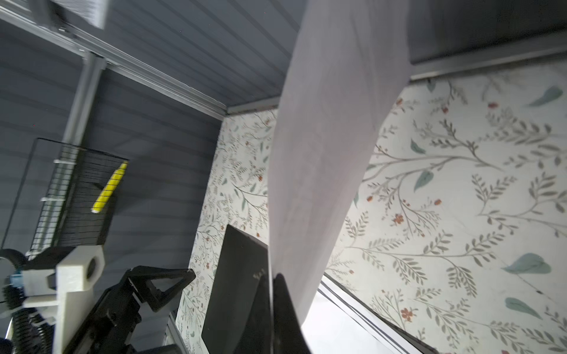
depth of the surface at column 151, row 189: 65 centimetres
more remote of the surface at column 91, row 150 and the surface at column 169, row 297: the surface at column 91, row 150
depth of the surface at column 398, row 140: 30 centimetres
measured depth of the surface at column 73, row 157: 50 centimetres
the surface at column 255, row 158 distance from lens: 55 centimetres
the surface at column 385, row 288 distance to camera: 28 centimetres
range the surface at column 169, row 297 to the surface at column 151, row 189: 46 centimetres
